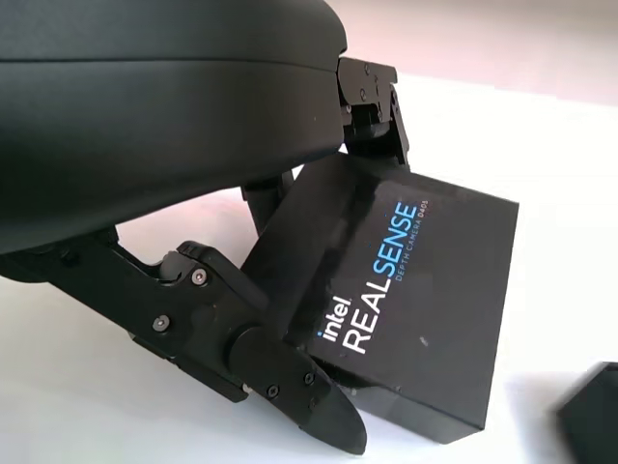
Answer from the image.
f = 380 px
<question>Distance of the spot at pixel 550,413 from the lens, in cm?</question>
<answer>15.5 centimetres</answer>
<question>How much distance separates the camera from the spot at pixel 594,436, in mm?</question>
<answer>132 millimetres</answer>
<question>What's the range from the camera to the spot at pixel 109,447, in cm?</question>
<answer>13.3 centimetres</answer>
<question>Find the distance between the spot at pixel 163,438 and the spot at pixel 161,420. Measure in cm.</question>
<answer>0.7 centimetres</answer>
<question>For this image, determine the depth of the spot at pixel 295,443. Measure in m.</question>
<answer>0.140 metres</answer>
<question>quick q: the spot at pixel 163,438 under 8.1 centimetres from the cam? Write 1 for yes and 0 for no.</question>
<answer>0</answer>
